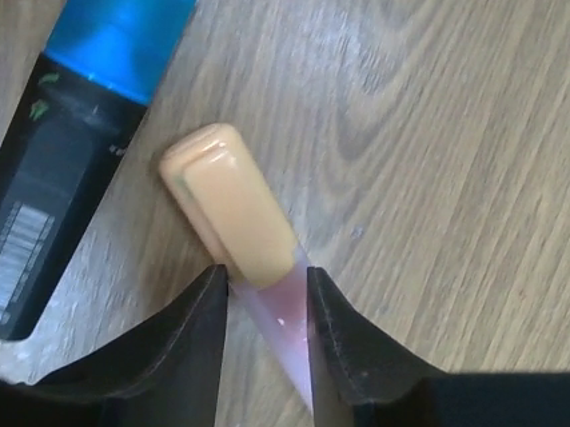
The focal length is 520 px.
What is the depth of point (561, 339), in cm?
20.2
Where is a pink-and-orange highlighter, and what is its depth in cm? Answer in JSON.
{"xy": [211, 175], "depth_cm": 14.0}
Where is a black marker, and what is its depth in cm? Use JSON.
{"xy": [102, 64], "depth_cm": 12.2}
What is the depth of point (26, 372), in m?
0.153
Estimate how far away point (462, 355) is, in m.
0.192
